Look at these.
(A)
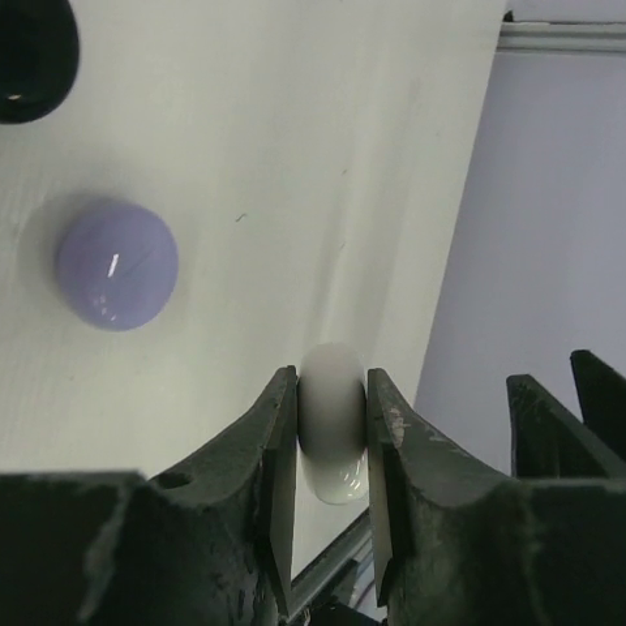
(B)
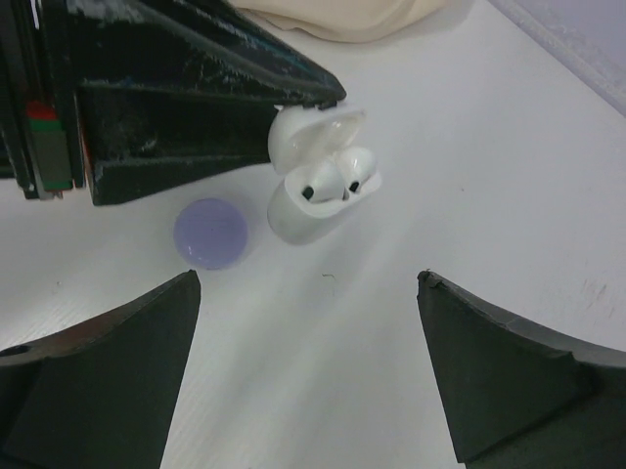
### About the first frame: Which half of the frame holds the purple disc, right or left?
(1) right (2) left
(2)

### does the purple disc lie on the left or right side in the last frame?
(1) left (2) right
(1)

